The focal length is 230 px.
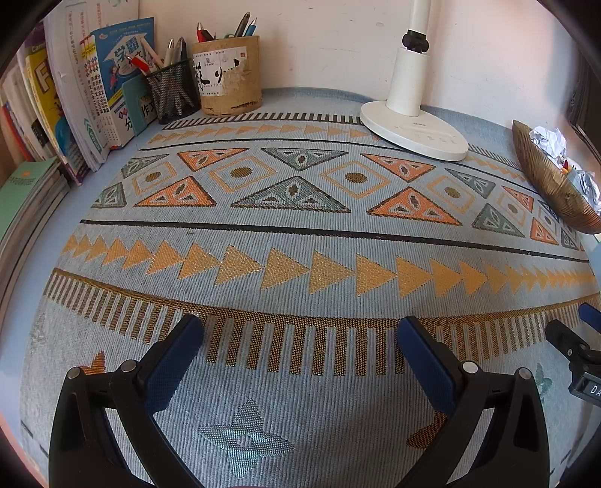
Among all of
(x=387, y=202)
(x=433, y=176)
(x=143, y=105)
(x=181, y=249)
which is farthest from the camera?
(x=143, y=105)

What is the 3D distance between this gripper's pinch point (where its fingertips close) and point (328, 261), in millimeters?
34

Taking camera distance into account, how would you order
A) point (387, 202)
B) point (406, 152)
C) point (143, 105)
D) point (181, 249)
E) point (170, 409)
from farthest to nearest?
1. point (143, 105)
2. point (406, 152)
3. point (387, 202)
4. point (181, 249)
5. point (170, 409)

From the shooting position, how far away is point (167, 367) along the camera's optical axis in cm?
6.9

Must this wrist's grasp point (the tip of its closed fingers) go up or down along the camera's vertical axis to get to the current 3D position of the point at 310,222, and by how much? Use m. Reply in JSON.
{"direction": "up", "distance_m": 0.053}

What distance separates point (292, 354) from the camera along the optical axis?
10.4 centimetres

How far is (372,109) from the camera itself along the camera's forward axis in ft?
0.838

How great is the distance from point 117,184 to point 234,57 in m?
0.210

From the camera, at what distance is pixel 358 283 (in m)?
0.127

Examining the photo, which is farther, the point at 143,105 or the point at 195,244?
the point at 143,105

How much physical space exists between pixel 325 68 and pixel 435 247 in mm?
323

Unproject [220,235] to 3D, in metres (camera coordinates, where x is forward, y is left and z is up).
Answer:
(0.147, 0.051, 0.010)

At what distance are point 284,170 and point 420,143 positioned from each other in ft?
0.498

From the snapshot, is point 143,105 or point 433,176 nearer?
point 433,176

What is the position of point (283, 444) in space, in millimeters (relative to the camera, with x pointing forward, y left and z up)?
(77, 6, -87)

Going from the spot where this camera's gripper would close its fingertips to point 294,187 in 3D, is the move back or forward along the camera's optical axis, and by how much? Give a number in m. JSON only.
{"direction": "forward", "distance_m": 0.045}

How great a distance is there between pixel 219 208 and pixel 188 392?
0.126 meters

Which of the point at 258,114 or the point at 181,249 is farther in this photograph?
the point at 258,114

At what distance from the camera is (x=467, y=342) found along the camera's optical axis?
0.101 m

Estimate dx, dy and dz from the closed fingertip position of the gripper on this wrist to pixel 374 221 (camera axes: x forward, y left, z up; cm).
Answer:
(2.5, -5.4, 5.5)

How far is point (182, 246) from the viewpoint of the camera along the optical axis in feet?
0.466

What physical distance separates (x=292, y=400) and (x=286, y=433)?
17mm

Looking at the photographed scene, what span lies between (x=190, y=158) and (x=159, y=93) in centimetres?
18.6

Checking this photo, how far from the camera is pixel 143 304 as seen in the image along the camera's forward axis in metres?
0.116

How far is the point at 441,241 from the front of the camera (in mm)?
146

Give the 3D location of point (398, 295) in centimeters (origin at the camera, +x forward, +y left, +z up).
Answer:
(12.2, -5.8, -2.6)

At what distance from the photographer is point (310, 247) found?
0.466ft
